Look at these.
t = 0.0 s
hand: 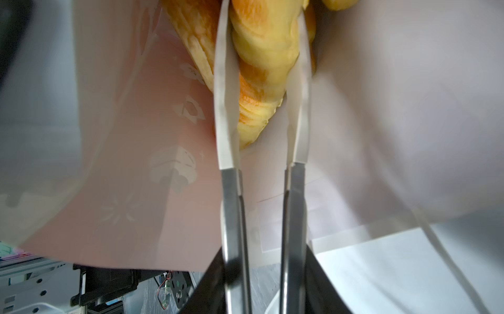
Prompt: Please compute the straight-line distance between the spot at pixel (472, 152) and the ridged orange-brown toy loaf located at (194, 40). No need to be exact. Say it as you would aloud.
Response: one hundred seventy-eight millimetres

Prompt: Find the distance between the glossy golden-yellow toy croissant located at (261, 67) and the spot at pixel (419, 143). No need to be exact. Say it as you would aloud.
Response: one hundred sixteen millimetres

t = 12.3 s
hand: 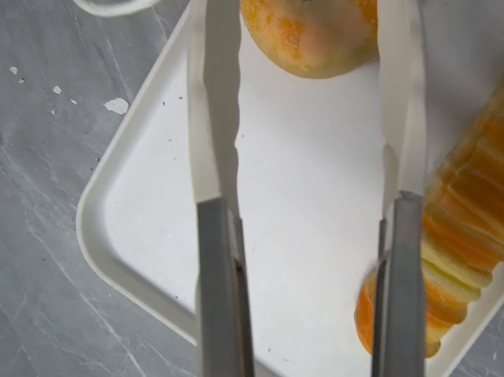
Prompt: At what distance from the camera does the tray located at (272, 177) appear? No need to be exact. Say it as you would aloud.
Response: two hundred eighteen millimetres

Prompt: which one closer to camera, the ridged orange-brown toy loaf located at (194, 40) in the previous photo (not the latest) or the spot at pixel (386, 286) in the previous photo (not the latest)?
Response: the ridged orange-brown toy loaf located at (194, 40) in the previous photo (not the latest)

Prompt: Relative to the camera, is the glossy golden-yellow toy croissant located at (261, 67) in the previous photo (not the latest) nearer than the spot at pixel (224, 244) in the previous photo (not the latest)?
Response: no

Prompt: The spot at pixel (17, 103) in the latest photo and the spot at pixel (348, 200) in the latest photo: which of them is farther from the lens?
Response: the spot at pixel (17, 103) in the latest photo

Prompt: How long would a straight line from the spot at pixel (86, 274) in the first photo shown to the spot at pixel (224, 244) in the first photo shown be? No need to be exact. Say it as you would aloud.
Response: three hundred seventy-eight millimetres

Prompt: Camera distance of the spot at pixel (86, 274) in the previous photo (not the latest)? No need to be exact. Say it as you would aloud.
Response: two hundred eighty-eight millimetres

